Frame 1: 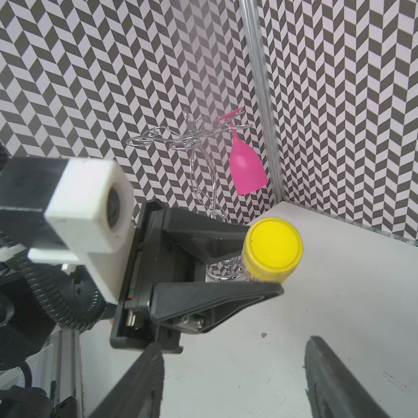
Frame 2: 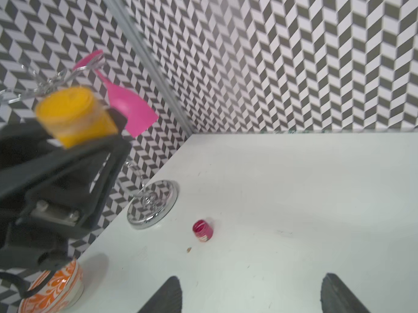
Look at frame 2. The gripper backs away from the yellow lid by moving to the right.
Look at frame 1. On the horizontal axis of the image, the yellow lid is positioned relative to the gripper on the right.
